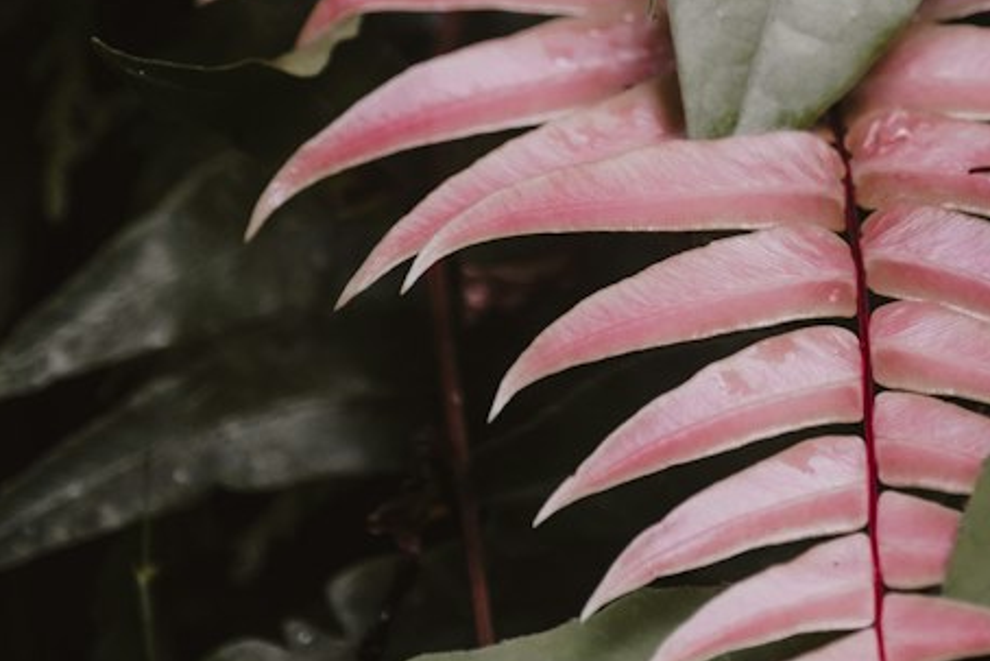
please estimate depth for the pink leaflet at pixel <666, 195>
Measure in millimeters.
It's about 396 millimeters away.

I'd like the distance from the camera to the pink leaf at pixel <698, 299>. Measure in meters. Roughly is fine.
0.39 meters or so.

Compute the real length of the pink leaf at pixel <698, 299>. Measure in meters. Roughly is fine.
Looks like 0.05 meters.

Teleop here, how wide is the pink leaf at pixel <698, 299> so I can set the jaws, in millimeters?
It measures about 13 millimeters.

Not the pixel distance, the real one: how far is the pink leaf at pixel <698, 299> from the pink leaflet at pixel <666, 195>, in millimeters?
Just about 18 millimeters.

